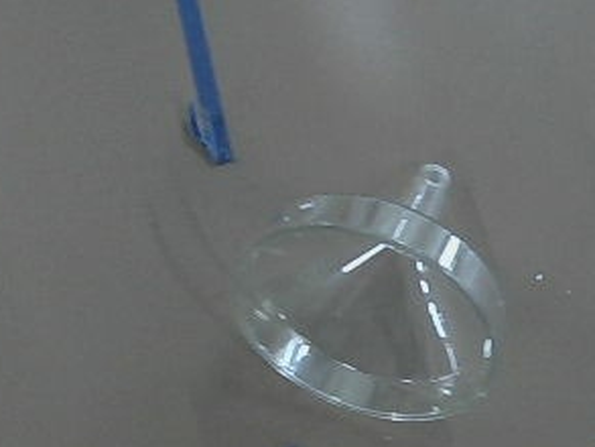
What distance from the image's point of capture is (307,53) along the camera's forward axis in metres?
0.435

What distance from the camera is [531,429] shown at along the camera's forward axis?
389mm

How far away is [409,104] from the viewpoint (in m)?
0.427

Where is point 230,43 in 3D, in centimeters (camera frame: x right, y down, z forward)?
(-2.9, -7.9, 43.9)

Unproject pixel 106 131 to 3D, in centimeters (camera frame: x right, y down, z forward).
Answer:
(-8.2, -3.9, 43.3)

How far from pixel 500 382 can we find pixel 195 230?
0.482ft

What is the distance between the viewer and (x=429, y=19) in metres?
0.436

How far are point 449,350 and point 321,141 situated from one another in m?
0.108

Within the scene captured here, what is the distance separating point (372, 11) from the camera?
43.8cm

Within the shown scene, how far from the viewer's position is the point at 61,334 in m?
0.414

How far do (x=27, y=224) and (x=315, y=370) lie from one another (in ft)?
0.454

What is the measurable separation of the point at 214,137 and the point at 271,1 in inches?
2.67

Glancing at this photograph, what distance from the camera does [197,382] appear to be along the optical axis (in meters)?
0.404

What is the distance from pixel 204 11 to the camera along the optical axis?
44.3cm

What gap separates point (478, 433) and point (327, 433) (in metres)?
0.064

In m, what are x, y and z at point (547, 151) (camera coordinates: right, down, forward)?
(0.111, -0.033, 0.417)

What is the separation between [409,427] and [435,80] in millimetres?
155

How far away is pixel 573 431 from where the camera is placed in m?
0.388
